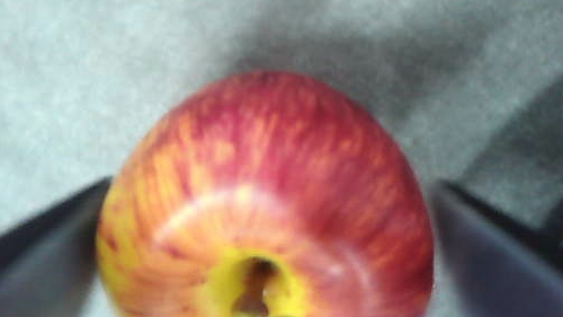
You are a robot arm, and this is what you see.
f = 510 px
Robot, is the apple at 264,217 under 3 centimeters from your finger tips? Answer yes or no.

No

